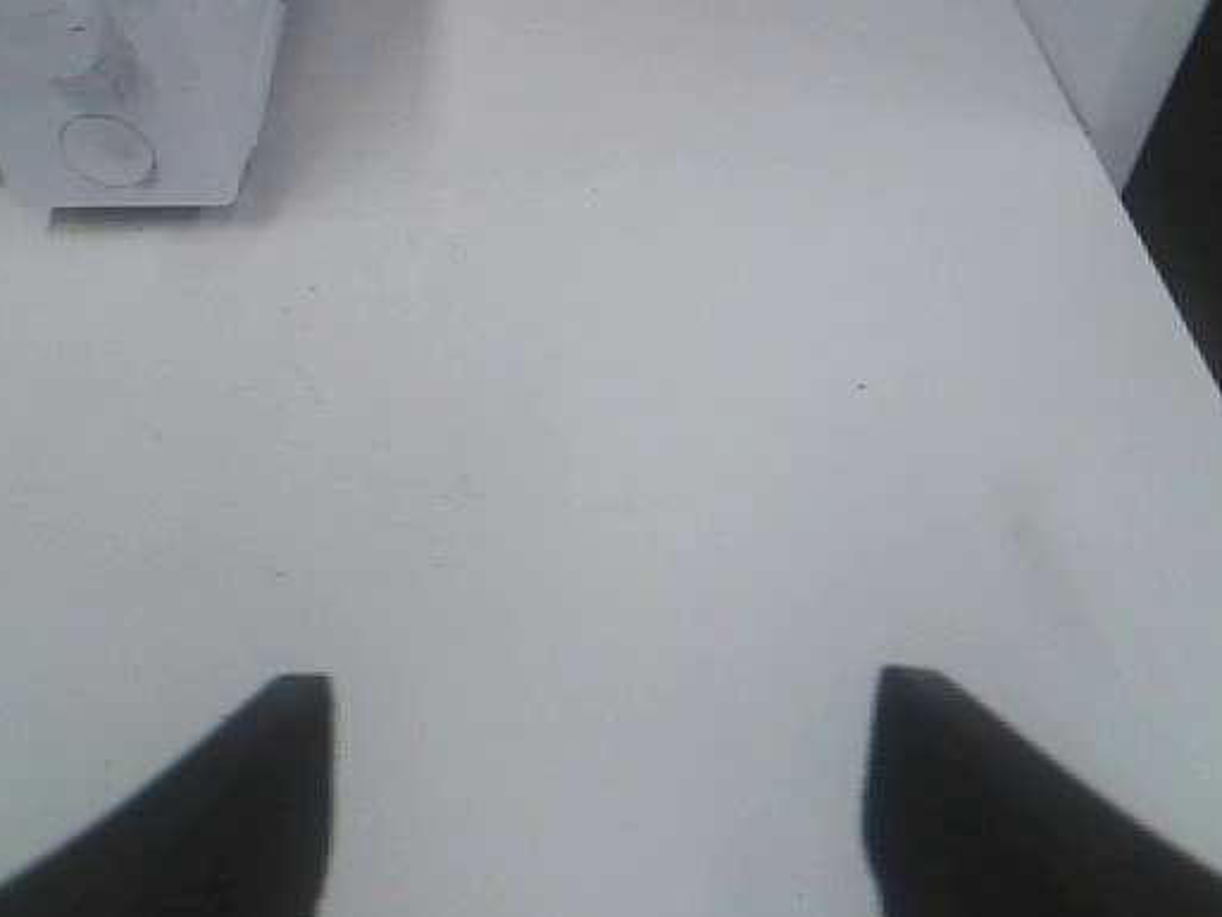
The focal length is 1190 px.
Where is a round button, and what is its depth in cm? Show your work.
Pixel: (106, 148)
Opposite edges: (60, 151), (153, 151)
Size in the image = 153 - 60 = 93 px
True size: about 3.7 cm
Distance from the camera = focal length * true size / size in the image = 1190 * 3.7 / 93 = 47.3 cm
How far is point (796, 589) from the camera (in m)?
0.42
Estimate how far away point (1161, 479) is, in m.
0.46
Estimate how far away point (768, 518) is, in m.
0.44
